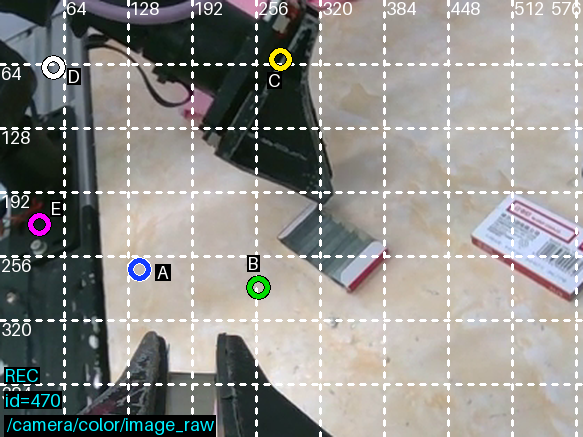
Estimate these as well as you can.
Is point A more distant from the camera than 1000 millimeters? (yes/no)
No
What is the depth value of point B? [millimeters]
430 millimeters
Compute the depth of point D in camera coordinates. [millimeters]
692 millimeters
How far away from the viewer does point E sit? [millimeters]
525 millimeters
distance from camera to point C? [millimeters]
364 millimeters
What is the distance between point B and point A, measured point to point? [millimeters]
107 millimeters
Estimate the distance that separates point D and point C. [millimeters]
435 millimeters
